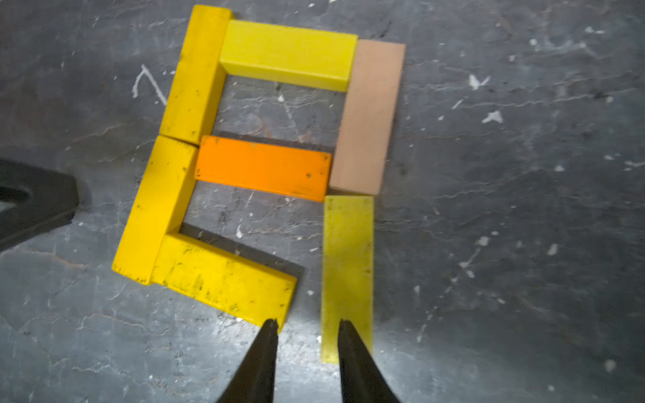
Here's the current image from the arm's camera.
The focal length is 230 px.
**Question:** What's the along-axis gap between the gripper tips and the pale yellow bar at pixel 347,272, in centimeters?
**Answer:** 3.7 centimeters ahead.

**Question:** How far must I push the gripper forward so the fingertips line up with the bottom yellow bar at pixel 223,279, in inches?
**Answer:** Approximately 1.7 inches.

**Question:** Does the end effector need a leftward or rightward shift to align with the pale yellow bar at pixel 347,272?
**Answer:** My answer: right.

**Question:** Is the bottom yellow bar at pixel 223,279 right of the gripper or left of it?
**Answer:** For the bottom yellow bar at pixel 223,279, it's left.

